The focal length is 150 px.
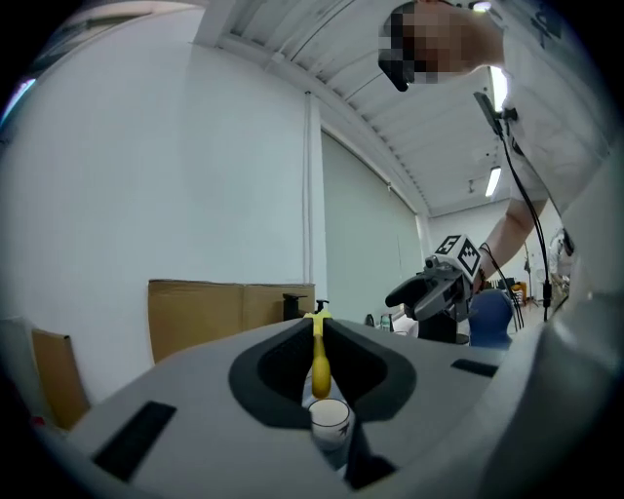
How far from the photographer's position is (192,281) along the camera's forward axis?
37.5cm

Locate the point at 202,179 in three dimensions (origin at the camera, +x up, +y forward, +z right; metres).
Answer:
(0.261, 0.453, -0.432)

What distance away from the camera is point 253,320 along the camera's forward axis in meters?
0.47

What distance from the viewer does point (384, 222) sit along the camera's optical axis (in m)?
2.01

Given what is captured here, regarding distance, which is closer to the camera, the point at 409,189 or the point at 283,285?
the point at 283,285

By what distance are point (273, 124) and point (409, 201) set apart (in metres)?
3.36

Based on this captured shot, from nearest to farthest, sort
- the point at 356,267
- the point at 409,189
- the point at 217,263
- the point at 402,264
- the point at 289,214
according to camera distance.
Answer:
the point at 217,263 < the point at 289,214 < the point at 356,267 < the point at 402,264 < the point at 409,189

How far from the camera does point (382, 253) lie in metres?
1.79

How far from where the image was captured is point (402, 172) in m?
2.37

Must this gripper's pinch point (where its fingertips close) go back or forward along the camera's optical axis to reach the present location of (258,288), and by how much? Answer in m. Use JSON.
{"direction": "forward", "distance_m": 0.396}

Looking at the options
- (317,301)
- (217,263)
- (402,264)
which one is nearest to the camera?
(217,263)

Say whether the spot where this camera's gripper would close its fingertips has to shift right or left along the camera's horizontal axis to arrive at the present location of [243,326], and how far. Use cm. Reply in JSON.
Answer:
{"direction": "left", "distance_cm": 25.5}

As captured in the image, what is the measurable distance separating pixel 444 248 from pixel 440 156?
10.199 feet

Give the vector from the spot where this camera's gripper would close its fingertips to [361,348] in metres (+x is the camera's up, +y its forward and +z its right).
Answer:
(0.004, -0.048, 0.015)

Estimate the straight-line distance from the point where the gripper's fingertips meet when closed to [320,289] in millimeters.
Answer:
611

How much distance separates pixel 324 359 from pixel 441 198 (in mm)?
4966

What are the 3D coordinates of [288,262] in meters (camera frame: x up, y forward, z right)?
(-0.066, 0.647, -0.120)

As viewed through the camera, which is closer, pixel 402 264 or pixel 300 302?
pixel 300 302

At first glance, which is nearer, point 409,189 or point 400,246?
point 400,246

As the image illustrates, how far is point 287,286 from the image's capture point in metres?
0.58

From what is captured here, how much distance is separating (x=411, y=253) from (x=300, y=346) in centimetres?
326.0

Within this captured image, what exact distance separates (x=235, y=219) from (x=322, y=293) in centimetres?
51.3

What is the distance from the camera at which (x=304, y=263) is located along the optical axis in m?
0.70

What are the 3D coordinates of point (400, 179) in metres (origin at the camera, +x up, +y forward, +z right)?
(1.287, 2.407, 1.606)

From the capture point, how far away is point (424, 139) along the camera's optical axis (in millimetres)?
1693

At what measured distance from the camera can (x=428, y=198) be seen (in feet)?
11.10

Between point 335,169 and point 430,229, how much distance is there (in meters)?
4.18
